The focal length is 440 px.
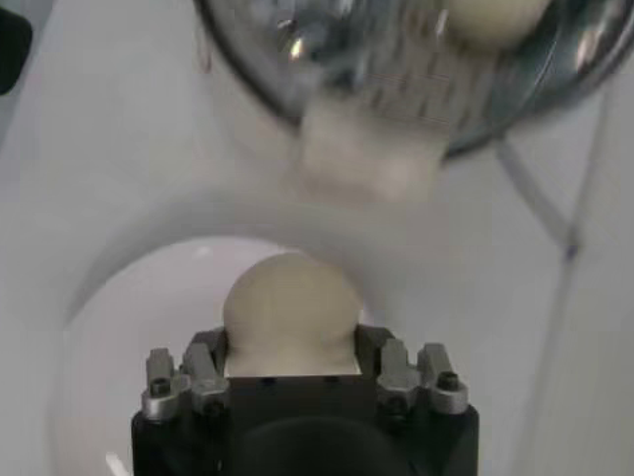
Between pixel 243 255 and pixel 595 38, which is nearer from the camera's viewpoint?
pixel 595 38

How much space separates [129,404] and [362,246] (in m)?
0.270

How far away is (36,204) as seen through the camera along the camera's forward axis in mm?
384

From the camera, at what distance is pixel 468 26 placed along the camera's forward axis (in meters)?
0.317

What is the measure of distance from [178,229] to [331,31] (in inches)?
8.81

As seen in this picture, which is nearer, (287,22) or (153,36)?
(287,22)

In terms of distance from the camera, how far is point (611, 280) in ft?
1.715

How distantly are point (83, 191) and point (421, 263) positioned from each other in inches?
13.54

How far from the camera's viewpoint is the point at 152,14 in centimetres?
41.9

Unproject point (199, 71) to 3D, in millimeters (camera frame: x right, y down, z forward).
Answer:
(-117, -164, 428)

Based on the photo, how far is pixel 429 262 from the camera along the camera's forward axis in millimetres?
478

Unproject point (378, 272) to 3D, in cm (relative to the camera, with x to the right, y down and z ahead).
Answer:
(6.2, 3.6, 46.3)

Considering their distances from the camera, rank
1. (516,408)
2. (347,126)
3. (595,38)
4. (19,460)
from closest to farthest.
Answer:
(347,126)
(595,38)
(19,460)
(516,408)

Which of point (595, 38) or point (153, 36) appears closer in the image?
point (595, 38)

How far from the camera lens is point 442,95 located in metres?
0.325

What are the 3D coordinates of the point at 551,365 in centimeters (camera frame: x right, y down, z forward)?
(25.6, 14.0, 50.2)

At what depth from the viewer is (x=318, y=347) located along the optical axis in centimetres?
22.9

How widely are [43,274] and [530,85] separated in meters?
0.427

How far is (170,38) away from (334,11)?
196 mm

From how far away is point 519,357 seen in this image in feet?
1.631

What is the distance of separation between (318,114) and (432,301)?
0.958 feet

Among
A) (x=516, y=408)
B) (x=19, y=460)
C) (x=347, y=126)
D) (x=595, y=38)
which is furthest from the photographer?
(x=516, y=408)

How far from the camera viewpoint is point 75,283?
388mm
